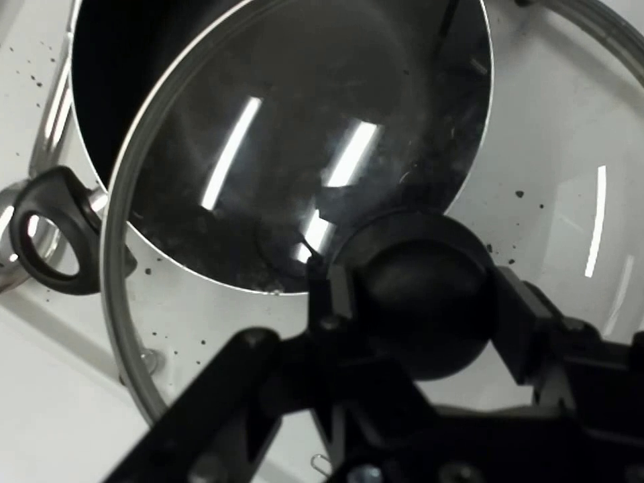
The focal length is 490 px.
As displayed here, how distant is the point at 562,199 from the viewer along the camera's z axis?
38.0cm

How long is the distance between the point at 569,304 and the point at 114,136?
363 mm

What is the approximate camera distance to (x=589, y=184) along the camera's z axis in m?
0.38

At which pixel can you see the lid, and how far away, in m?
(568, 133), 0.370 m

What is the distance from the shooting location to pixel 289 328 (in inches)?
17.07

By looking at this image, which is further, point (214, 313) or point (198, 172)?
point (214, 313)

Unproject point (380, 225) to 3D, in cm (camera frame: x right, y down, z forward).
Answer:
(1.9, -0.5, 16.5)

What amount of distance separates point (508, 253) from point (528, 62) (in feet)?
0.48

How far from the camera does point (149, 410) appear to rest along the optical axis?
0.678 feet

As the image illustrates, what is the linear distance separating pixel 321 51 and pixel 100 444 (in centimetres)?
43.6

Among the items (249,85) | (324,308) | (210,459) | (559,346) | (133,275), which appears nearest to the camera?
(210,459)

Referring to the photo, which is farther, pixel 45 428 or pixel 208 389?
pixel 45 428

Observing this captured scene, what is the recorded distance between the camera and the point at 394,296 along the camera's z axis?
14.5cm

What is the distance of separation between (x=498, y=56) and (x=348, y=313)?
30.3 centimetres

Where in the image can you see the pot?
(111, 73)

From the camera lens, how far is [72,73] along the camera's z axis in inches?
11.54

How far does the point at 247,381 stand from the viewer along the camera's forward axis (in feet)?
0.34

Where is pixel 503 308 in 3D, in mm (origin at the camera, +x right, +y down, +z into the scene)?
(56, 21, 152)

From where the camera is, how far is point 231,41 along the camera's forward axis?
0.19 meters
